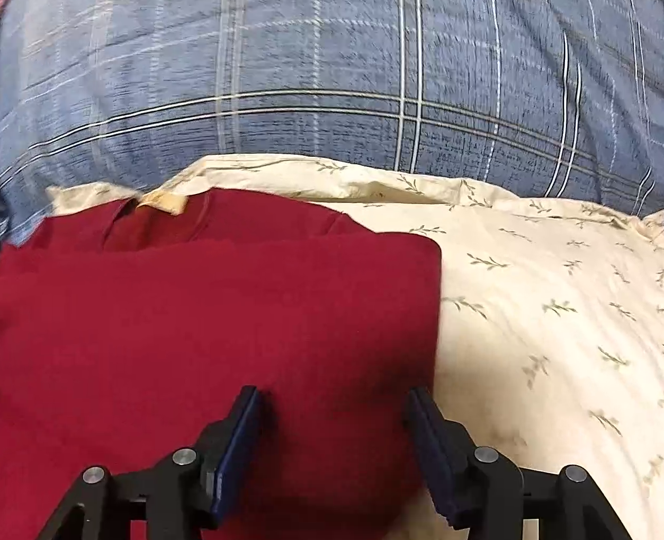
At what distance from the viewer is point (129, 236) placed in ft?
0.738

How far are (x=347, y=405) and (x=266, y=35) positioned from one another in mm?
278

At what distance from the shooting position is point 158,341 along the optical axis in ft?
0.458

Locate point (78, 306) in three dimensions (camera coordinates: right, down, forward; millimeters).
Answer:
(-154, 17, 154)

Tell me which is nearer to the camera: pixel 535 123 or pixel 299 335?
pixel 299 335

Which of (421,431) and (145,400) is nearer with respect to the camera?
(421,431)

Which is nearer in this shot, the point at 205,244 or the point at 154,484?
the point at 154,484

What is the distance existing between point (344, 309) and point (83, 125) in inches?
13.09

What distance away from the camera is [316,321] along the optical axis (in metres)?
0.144

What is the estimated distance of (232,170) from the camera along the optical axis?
263mm

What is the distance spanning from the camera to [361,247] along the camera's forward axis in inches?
6.94

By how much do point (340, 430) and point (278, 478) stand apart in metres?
0.031

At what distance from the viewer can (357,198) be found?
0.263 metres

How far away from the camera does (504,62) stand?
0.204 m

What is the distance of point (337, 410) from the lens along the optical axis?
0.393ft

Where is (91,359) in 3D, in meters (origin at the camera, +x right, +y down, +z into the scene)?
(-0.127, 0.043, 0.132)

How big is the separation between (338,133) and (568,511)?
0.891 feet

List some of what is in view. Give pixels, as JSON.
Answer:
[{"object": "cream pillow", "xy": [563, 327]}]
